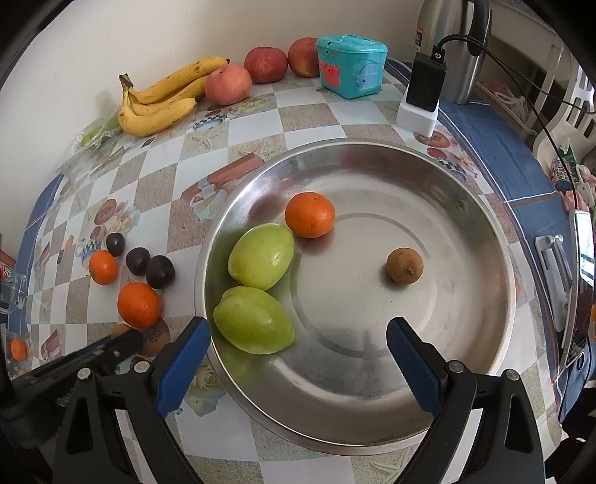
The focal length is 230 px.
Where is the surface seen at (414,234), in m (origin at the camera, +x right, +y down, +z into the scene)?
(0.098, -0.018, 0.173)

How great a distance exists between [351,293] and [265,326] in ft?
0.23

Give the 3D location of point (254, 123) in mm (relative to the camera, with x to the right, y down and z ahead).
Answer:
(-53, -167, 250)

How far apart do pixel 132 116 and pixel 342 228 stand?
1.322ft

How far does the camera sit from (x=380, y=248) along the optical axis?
0.568 feet

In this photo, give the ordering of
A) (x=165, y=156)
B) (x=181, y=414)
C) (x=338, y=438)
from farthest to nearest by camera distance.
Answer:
(x=165, y=156) > (x=181, y=414) > (x=338, y=438)

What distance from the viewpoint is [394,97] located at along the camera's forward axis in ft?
0.85

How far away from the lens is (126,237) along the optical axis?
0.21 m

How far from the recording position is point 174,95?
0.916 feet

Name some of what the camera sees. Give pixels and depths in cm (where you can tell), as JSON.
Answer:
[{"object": "steel bowl", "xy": [465, 208], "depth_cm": 15.2}, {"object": "steel kettle", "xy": [454, 48]}, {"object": "black charger", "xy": [425, 86], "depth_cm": 17.0}]

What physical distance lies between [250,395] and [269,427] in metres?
0.02

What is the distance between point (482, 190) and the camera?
18.2cm

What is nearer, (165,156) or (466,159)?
(466,159)

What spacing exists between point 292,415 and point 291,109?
0.32 metres

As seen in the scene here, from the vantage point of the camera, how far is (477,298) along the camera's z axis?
138mm

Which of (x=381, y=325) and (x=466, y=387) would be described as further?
(x=381, y=325)

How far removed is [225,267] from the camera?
0.16 m

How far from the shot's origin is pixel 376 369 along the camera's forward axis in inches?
5.45
